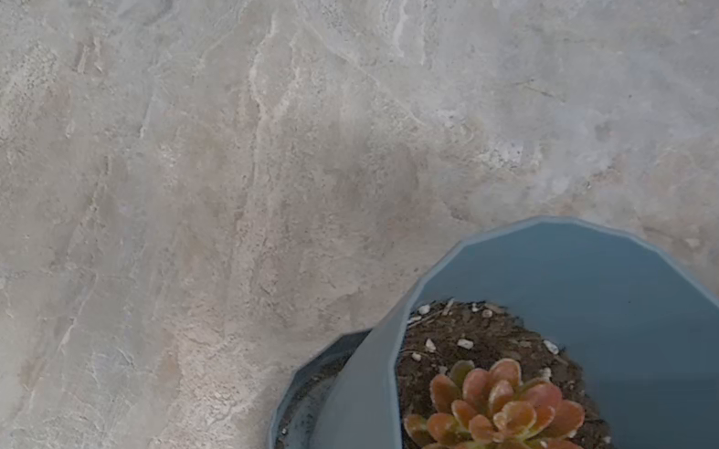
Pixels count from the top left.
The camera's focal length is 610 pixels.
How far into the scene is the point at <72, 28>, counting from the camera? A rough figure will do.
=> Looks like 37 cm.
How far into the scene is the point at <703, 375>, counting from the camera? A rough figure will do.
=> Looks like 28 cm.
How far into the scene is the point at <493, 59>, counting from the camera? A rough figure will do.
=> Looks like 47 cm.
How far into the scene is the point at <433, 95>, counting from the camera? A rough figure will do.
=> Looks like 45 cm.
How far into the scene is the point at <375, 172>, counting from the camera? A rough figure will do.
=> Looks like 41 cm.
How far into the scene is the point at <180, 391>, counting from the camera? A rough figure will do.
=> Looks like 30 cm.
